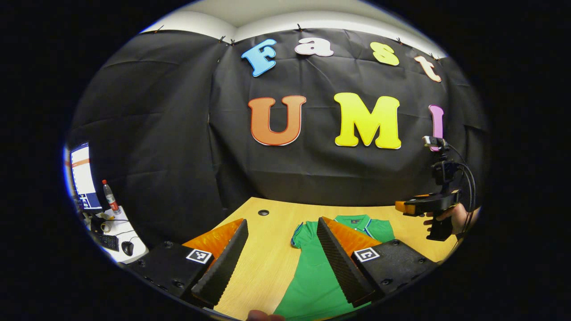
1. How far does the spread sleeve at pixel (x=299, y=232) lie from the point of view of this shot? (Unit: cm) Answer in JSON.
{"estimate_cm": 47.3}
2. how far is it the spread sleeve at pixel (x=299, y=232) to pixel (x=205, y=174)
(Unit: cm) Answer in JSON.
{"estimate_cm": 61.9}
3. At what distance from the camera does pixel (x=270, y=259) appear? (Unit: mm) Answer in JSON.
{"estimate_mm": 330}
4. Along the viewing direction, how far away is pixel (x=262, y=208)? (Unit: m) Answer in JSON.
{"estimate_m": 0.656}
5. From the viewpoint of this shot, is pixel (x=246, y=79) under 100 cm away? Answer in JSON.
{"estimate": true}
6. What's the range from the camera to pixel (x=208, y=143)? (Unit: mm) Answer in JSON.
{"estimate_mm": 742}
